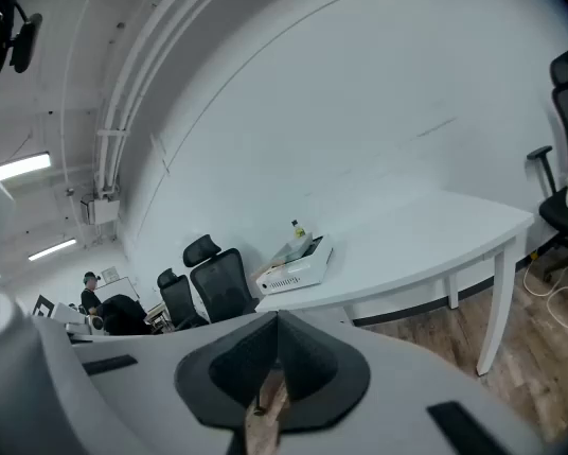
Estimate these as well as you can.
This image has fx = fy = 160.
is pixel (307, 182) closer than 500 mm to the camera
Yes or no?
no
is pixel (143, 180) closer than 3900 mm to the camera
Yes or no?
yes
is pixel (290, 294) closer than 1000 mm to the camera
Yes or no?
yes
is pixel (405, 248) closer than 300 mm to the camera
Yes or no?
no
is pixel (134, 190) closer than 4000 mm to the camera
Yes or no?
yes
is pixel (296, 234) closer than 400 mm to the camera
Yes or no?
no
